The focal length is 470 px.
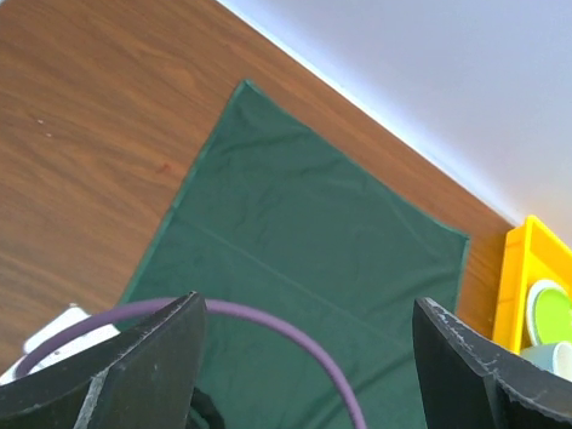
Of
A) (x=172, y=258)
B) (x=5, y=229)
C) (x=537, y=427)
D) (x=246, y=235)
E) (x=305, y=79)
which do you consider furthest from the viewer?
(x=305, y=79)

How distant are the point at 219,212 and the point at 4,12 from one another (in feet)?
1.05

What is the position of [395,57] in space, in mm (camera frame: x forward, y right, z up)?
(741, 174, 249)

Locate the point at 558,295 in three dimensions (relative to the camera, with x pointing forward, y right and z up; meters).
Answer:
(0.862, 0.528, -0.156)

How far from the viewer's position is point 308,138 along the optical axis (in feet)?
2.37

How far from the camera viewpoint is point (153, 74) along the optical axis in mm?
625

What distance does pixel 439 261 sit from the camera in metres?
0.78

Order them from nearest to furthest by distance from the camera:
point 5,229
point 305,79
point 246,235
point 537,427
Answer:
point 537,427 → point 5,229 → point 246,235 → point 305,79

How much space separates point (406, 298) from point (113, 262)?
16.73 inches

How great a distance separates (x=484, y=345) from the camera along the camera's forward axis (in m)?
0.10

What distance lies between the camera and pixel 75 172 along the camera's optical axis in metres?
0.54

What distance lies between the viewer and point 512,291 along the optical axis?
2.635ft

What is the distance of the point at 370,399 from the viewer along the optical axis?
0.62 metres

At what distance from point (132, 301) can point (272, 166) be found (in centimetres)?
26.3

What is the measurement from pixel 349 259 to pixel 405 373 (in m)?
0.18

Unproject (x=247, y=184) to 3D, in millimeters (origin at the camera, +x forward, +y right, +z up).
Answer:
(640, -50, 39)

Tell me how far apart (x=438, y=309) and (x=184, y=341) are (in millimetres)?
70

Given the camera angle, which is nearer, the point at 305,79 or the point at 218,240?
the point at 218,240

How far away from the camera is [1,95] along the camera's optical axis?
1.721 feet

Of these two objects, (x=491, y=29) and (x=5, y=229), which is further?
(x=491, y=29)

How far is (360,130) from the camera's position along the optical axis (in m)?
0.79

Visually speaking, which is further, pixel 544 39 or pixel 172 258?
pixel 544 39

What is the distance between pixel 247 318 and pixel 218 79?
33.2 cm
